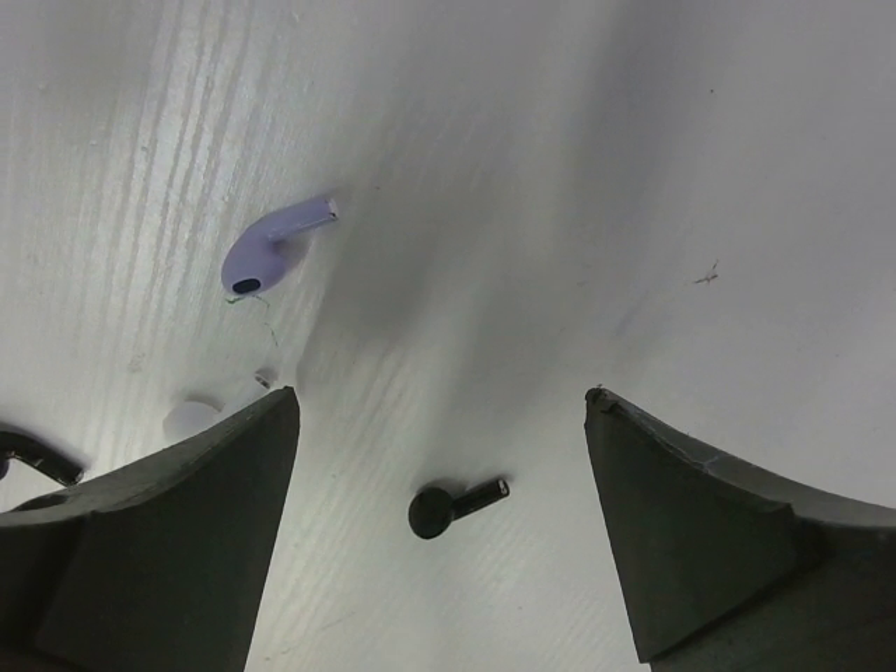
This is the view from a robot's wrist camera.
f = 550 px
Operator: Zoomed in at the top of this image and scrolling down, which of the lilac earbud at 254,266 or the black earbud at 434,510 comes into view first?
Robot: The lilac earbud.
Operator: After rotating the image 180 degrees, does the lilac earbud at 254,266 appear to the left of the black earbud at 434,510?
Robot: No.
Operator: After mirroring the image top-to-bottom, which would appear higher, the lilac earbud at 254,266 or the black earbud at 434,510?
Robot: The black earbud.
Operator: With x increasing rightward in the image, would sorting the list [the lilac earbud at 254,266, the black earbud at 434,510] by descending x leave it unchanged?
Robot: No.
